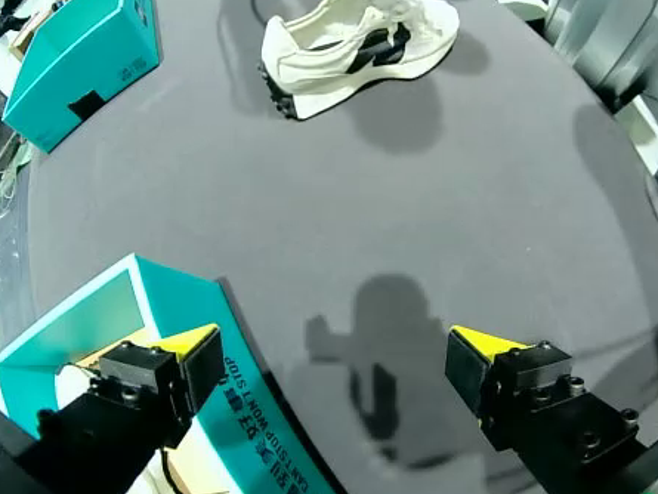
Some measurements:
**Question:** depth from camera for pixel (296, 482)
[centimeters] Round it.
**Answer:** 20

**Question:** depth from camera for pixel (358, 221)
[centimeters] Round it.
**Answer:** 32

**Question:** depth from camera for pixel (173, 417)
[centimeters] Round it.
**Answer:** 7

**Question:** depth from camera for pixel (191, 51)
[centimeters] Round it.
**Answer:** 41

**Question:** depth from camera for pixel (226, 246)
[centimeters] Round it.
**Answer:** 33

**Question:** depth from camera for pixel (484, 89)
[centimeters] Round it.
**Answer:** 34

